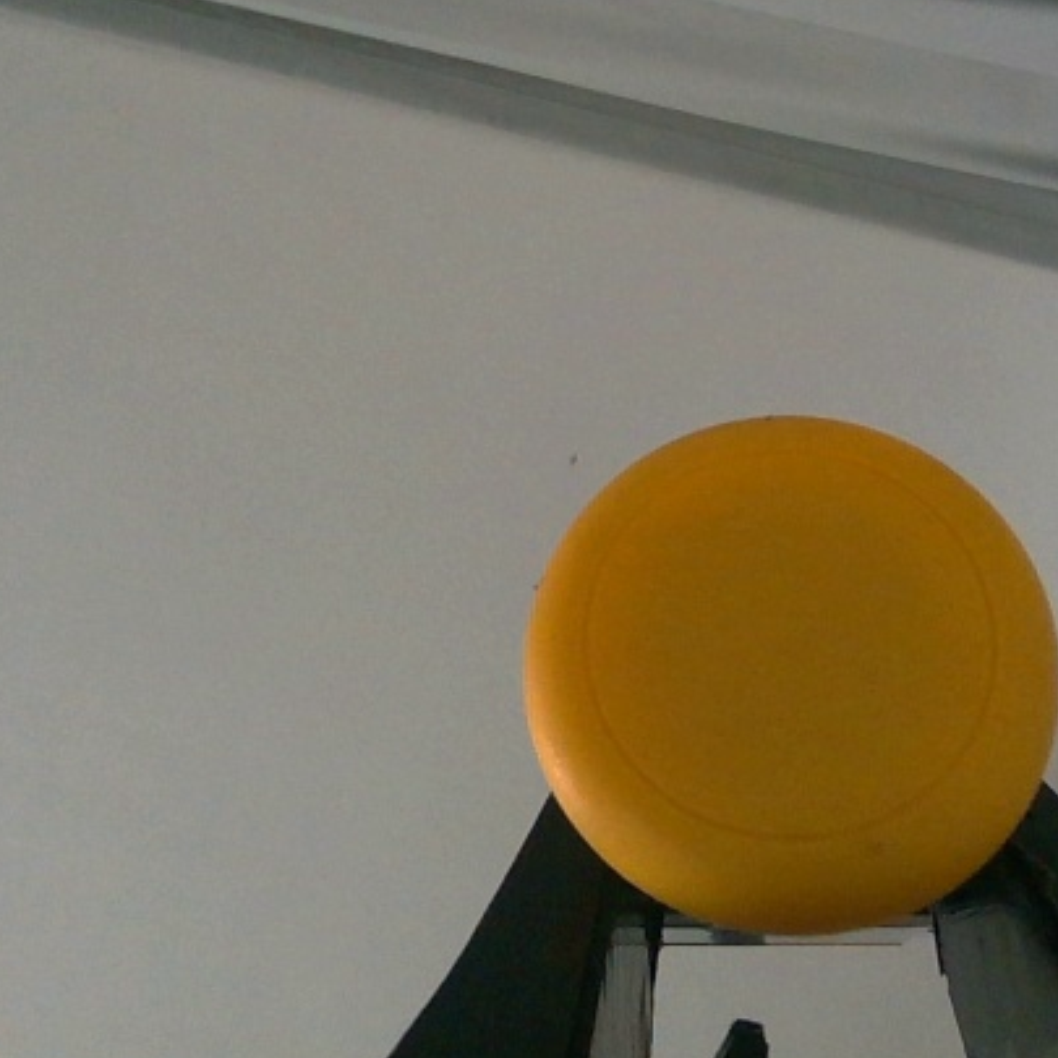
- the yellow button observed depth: 6.8 centimeters
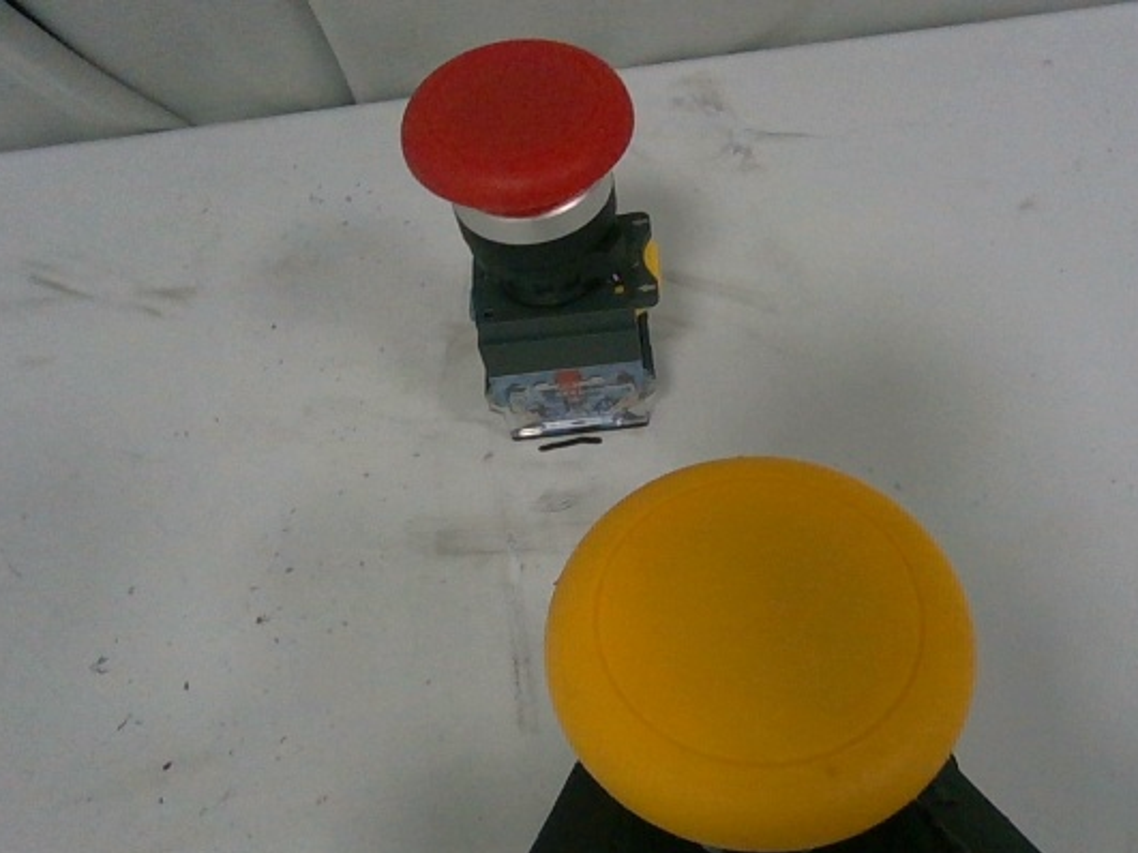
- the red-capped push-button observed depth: 13.8 centimeters
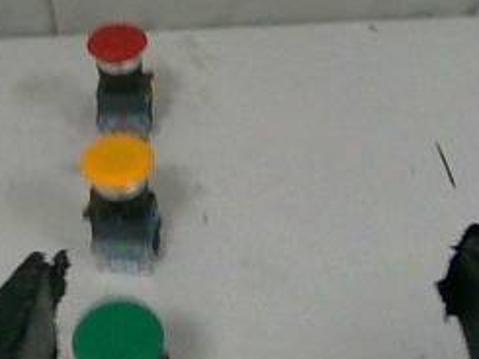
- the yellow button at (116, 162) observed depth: 40.1 centimeters
